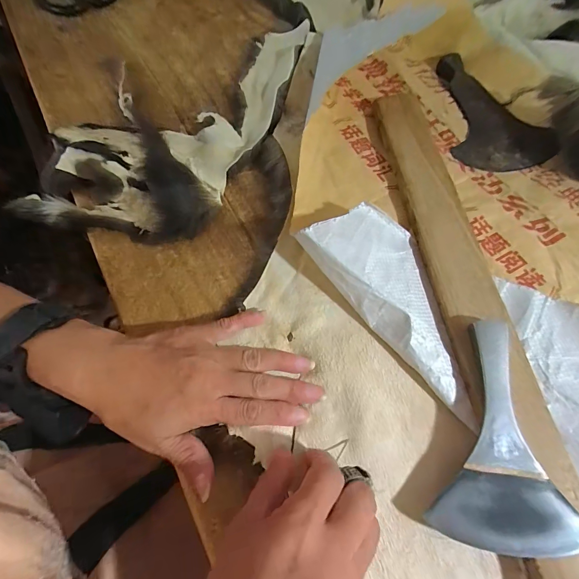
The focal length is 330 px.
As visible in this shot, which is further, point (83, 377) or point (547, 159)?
point (547, 159)

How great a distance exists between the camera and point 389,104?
1.132ft

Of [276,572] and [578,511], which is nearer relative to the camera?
[276,572]

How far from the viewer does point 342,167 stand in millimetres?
336

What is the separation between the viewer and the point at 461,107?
15.19 inches

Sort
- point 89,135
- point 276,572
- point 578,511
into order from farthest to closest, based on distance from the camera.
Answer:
point 89,135 > point 578,511 > point 276,572

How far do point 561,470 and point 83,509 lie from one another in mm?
383

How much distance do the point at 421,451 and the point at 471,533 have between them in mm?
49

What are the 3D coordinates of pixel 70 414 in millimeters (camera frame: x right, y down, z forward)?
(-158, 90, 241)

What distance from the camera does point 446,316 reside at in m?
0.262

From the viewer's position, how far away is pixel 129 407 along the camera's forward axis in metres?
0.213

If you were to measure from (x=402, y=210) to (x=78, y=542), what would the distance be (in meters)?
0.392

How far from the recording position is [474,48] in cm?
41.0

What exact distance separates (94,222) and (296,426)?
0.823 feet

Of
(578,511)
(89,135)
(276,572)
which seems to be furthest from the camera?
(89,135)

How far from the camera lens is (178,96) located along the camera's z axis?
39.2 centimetres

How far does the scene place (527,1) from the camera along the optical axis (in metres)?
0.399

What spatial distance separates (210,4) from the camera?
18.62 inches

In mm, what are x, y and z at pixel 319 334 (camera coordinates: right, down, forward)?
(24, 36, 268)

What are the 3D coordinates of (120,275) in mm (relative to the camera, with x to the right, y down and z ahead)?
(-149, -13, 295)

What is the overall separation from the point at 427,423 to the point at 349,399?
0.057m

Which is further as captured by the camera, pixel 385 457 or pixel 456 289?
pixel 456 289

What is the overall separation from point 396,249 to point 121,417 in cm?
23.8
